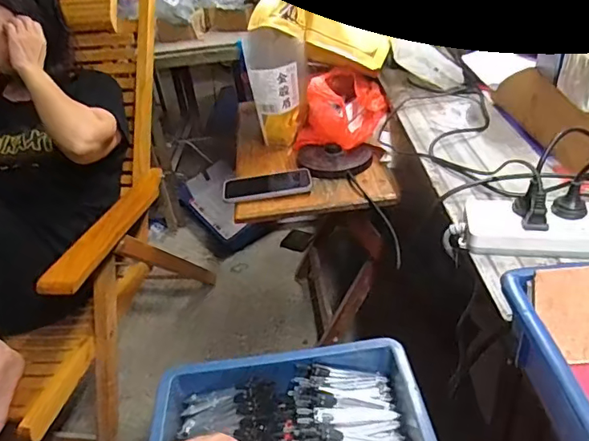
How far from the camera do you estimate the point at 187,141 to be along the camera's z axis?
6.037 feet

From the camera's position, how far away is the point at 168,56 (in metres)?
1.299

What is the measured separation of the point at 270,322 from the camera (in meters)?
1.383

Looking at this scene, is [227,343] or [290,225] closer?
[227,343]

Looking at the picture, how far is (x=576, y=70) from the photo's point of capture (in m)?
0.607

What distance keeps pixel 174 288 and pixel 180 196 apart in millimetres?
397

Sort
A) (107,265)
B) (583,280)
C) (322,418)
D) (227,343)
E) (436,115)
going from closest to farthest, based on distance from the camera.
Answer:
(583,280) → (322,418) → (436,115) → (107,265) → (227,343)

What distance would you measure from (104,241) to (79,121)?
231 millimetres

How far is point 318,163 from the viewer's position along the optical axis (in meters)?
0.939

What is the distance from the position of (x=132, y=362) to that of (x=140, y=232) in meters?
0.357

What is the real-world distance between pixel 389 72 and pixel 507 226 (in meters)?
0.571

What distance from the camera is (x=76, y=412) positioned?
119.1 centimetres

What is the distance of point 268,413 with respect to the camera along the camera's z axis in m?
0.551

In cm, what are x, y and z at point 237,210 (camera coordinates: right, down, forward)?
(-9.8, -1.7, 86.4)

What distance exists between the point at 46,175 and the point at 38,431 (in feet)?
1.572

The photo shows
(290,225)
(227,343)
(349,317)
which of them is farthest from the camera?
(290,225)

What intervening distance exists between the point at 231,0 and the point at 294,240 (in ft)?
2.489

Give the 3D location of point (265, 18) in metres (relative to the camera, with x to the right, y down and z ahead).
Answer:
(-0.057, -0.398, 0.978)

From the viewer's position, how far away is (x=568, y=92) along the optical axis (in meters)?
0.631

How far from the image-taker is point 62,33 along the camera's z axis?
1.033 meters

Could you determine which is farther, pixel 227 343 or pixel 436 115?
pixel 227 343

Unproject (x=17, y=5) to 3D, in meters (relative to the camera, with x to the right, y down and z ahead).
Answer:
(-0.517, -0.402, 0.930)

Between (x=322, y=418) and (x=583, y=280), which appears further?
(x=322, y=418)
